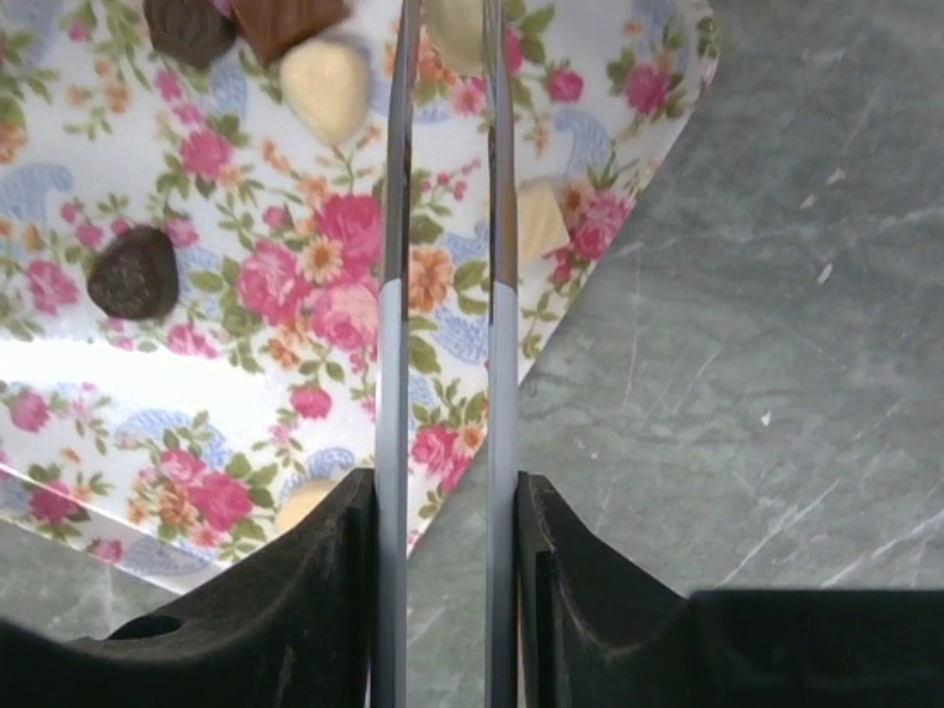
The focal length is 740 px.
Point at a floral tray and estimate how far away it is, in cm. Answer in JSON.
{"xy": [128, 435], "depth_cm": 29.1}
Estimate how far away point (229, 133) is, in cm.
26.3
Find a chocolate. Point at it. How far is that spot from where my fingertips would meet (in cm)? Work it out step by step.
Where the fingertips would meet: pixel (452, 487), depth ≈ 14.9 cm
Chocolate: pixel (134, 287), depth ≈ 26.0 cm
Forward = object depth - fingertip depth = 26.0 - 14.9 = 11.1 cm
Right of the fingertips ≈ -11.7 cm
Down from the fingertips ≈ -5.6 cm
Straight-line distance = √(forward² + right² + down²) = √(11.1² + (-11.7)² + (-5.6)²) = 17.1 cm
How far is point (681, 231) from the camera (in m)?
0.30
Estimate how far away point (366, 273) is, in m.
0.28
